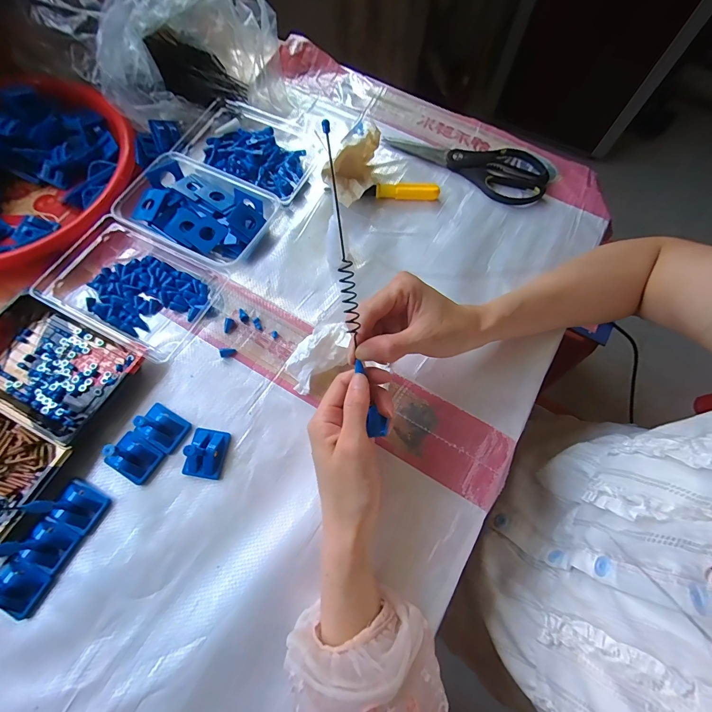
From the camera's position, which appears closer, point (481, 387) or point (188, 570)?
point (188, 570)

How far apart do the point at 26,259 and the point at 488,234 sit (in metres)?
0.537

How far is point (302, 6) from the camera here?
118.5 centimetres

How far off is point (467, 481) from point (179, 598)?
0.882ft

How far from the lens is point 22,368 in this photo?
361 mm

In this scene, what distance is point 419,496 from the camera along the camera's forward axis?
1.090ft

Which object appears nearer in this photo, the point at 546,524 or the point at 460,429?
the point at 460,429

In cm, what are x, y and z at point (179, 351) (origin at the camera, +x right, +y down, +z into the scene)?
(-19.0, -0.5, 37.7)

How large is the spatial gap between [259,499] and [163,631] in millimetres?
119

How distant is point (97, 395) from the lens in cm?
35.4

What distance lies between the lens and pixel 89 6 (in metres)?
0.432

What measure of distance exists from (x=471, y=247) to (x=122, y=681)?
1.726ft

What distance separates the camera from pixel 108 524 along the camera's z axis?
0.315 m

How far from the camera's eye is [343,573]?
24.5 cm

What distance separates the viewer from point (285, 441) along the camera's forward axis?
34.4 cm

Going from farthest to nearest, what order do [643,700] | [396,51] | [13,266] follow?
1. [396,51]
2. [13,266]
3. [643,700]

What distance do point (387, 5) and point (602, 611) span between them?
166.5 centimetres

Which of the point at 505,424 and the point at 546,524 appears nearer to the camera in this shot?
the point at 505,424

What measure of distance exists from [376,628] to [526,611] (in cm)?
18.3

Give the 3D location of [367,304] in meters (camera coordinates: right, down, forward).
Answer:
(0.010, -0.043, 0.291)

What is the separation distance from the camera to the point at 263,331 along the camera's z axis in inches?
15.15

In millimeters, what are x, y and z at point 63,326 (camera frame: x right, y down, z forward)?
(-318, -32, 382)

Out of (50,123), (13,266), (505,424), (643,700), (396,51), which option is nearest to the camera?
(643,700)
